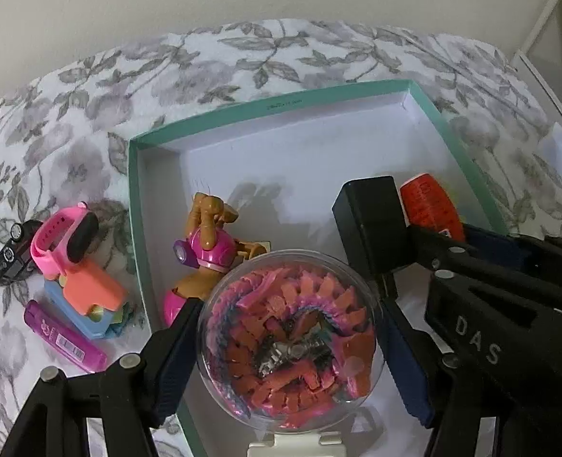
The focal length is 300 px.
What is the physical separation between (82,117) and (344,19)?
1.069 ft

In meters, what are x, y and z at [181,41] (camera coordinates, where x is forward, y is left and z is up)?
(0.264, 0.111, 0.206)

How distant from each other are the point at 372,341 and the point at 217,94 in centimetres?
22.4

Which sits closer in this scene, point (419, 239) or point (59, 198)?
point (419, 239)

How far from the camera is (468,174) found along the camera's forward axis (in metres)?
0.184

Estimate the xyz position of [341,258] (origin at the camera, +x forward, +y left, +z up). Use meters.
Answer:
(0.179, -0.038, -0.019)

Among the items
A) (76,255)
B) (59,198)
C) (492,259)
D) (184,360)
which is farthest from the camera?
(59,198)

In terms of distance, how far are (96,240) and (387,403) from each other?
221 mm

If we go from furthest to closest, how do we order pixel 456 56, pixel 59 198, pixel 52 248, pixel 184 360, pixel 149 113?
pixel 456 56, pixel 149 113, pixel 59 198, pixel 52 248, pixel 184 360

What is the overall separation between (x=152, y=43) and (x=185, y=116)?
0.144 m

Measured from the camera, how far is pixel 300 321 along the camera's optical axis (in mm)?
100

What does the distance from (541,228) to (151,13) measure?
0.478 meters

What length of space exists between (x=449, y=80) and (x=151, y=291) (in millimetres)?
343

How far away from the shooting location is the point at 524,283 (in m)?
0.070

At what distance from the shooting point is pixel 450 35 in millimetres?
303

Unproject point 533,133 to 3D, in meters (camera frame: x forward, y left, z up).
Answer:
(0.241, -0.302, 0.114)

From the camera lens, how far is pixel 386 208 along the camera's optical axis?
148 mm

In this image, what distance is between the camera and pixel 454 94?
0.249 meters

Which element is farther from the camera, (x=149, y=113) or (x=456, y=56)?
(x=456, y=56)

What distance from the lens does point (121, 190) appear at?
0.195 metres

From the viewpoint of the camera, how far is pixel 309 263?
0.105m

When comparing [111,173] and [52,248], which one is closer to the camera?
[52,248]

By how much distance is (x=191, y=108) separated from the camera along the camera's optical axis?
0.223 m
